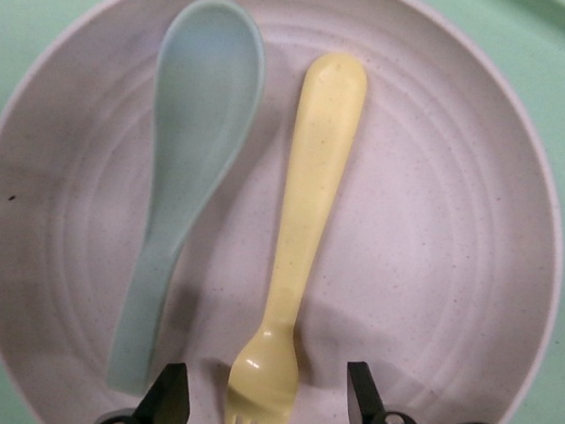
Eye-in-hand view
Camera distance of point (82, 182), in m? 0.165 m
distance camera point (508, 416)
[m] 0.160 m
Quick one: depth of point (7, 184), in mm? 157 mm
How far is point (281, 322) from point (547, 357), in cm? 10.6 cm
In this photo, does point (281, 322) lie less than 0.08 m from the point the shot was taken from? no
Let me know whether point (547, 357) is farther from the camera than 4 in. yes
